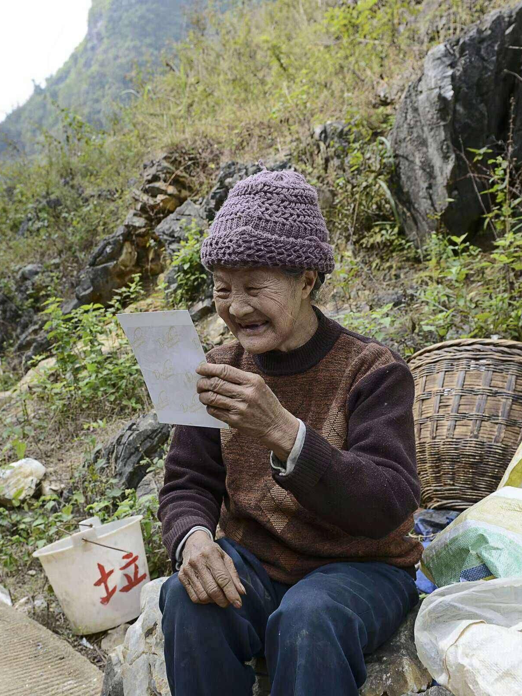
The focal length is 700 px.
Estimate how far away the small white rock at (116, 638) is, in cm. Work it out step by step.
Opposite edges: (100, 649), (129, 625)
Actual span ≈ 15.7 cm
Apparent span = √((129 - 100)² + (649 - 625)²) = 38 px
Depth = focal length · actual span / apparent span = 700 · 15.7 / 38 = 289.2 cm
